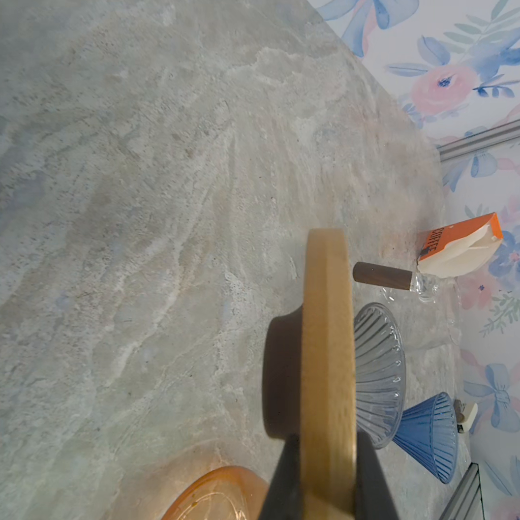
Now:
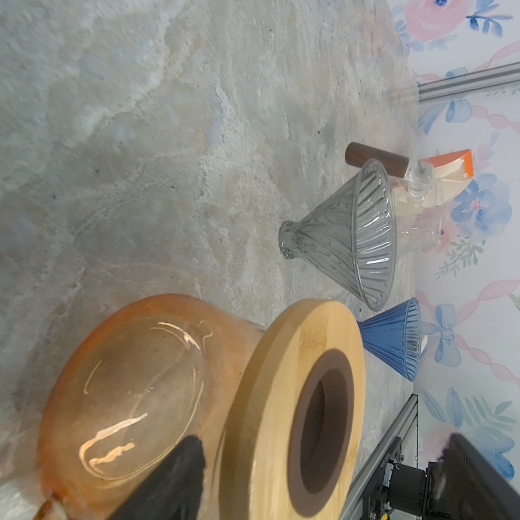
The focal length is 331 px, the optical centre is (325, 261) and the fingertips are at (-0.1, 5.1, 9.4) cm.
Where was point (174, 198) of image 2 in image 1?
[192, 383]
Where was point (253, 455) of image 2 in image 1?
out of view
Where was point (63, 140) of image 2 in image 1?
[104, 383]
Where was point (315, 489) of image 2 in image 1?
out of view
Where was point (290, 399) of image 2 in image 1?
out of view
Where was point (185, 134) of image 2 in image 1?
[199, 326]
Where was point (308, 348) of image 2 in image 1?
out of view
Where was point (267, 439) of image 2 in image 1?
out of view
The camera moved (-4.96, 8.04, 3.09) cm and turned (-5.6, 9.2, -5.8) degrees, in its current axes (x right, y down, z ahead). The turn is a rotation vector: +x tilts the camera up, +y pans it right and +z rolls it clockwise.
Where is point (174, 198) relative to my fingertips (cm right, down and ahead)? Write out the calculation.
Match in image 1: (192, 383)
Lens distortion: small, but non-square pixels can throw off triangulation
Depth: about 18.8 cm
Right of the camera: about -8.6 cm
Down from the camera: about -3.4 cm
From the fingertips = (right, down, depth) - fingertips = (-8.6, -3.4, 18.8) - (-0.1, 5.1, 9.4) = (-8.5, -8.5, 9.4) cm
Between the fingers? no
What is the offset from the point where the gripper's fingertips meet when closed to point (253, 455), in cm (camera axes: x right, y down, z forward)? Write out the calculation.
Match in image 1: out of view, so can't triangulate
Depth: about 9.8 cm
Right of the camera: about -2.1 cm
Down from the camera: about 5.4 cm
From the fingertips = (right, down, depth) - fingertips = (-2.1, 5.4, 9.8) - (-0.1, 5.1, 9.4) = (-2.0, 0.3, 0.4) cm
Between the fingers? maybe
